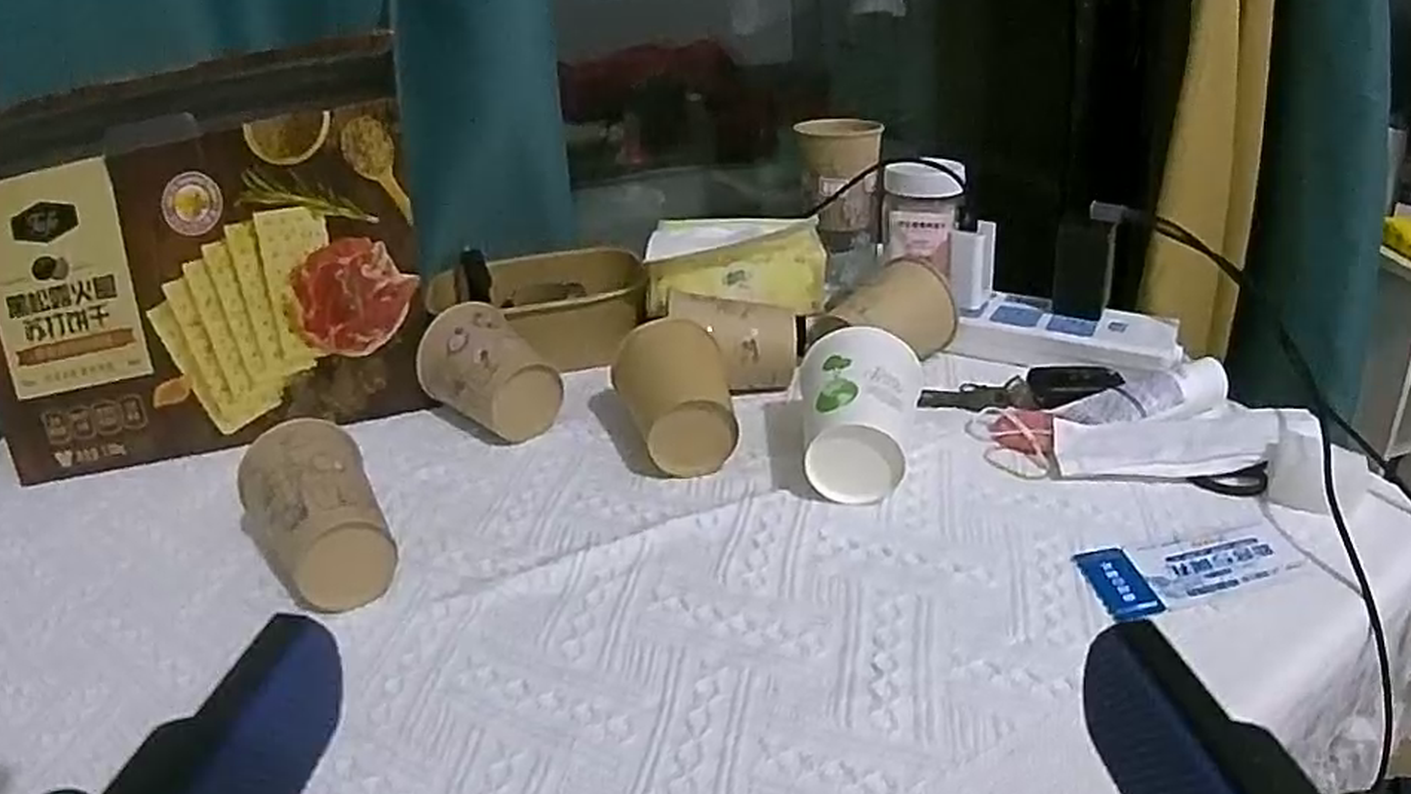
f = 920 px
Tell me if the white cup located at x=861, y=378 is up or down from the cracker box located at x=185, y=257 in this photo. down
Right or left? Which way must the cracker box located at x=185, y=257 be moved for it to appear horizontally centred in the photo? right
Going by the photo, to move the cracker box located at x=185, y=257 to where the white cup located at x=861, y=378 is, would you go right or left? right
